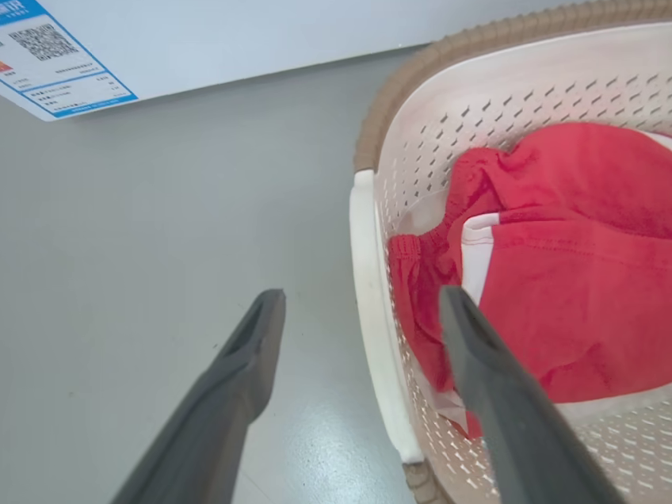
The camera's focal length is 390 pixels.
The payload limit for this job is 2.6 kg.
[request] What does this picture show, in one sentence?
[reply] A gripper is held over a pale laundry basket with red and white clothing in it, on a grey floor beside a white object with a blue and white label.
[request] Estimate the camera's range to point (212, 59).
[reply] 31.5 cm
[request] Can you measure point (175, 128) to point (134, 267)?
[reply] 12.8 cm
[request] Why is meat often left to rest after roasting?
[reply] Resting helps the meat hold on to its juices when it is cut.
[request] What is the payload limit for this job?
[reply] The payload limit is 2.6 kg.
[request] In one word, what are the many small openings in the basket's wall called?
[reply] Holes
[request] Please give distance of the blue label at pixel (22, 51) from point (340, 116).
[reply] 23.0 cm
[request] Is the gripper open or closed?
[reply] The gripper is open.
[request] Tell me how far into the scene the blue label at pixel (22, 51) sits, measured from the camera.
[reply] 27.8 cm
